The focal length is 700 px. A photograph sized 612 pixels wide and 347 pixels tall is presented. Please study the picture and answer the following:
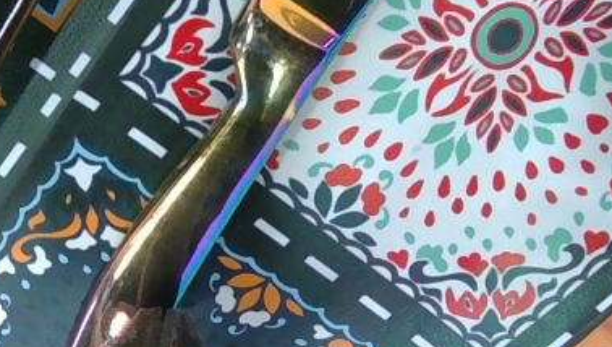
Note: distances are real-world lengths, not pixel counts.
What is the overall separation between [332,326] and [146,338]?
55 mm

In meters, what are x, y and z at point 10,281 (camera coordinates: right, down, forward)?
(-0.065, 0.023, 0.144)

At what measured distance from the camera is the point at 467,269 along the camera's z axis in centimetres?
15.9

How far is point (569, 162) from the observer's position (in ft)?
0.503

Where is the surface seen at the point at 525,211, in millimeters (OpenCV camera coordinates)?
(46, 8, 156)

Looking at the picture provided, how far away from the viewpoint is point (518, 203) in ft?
0.510

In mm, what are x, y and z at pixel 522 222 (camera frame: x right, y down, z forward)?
(45, 11, 157)

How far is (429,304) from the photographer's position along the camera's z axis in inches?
6.34

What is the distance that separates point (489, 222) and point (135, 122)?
3.07 inches

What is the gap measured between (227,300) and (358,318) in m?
0.030

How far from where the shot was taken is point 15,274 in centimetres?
14.3

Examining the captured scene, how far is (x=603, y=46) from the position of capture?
146mm

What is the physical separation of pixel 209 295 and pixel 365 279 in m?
0.035

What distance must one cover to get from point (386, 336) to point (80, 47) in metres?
0.093

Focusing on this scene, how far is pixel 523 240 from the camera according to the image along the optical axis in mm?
158

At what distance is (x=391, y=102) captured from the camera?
14.3 centimetres

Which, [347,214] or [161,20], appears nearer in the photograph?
[161,20]

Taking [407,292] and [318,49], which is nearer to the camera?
[318,49]

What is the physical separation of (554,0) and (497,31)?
0.011 metres

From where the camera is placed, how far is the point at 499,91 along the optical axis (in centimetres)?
14.5

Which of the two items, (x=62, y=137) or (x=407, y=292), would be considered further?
(x=407, y=292)
